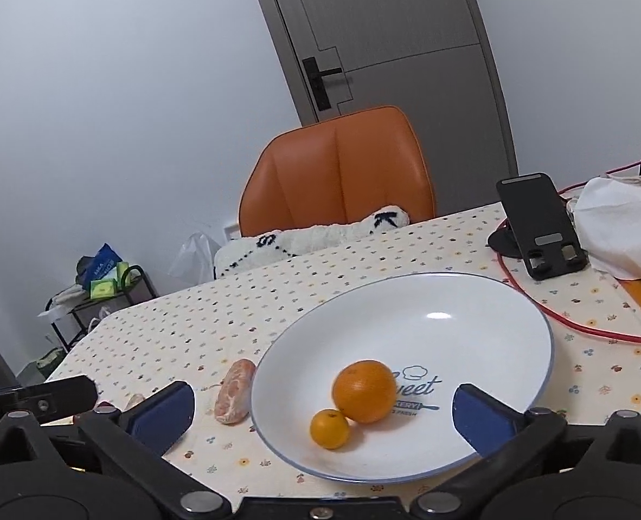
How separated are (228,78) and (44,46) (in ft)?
3.487

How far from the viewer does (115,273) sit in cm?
183.1

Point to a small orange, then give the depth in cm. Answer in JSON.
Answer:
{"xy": [329, 427], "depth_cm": 23.0}

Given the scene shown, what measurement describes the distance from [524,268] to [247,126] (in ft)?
4.992

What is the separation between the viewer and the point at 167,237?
6.175 ft

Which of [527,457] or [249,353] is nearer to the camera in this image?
[527,457]

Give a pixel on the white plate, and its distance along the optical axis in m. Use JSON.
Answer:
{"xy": [500, 311], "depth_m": 0.273}

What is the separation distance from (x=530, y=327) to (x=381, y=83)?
1.546 metres

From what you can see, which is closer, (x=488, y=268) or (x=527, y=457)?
(x=527, y=457)

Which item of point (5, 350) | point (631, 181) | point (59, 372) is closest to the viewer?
point (631, 181)

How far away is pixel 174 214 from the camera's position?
1.837 meters

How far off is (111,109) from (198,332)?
5.421 ft

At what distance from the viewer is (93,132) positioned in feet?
5.515

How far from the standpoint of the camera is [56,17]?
143.3 centimetres

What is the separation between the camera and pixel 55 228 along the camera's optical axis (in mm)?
1879

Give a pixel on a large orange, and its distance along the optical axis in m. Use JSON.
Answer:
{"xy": [364, 390], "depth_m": 0.230}

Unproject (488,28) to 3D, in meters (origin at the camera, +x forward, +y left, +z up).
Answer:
(1.386, -0.693, 0.977)

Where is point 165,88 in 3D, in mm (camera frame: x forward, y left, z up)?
(1606, 686, 776)

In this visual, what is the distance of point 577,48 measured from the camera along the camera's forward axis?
0.853 m

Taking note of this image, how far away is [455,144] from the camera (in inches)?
64.87
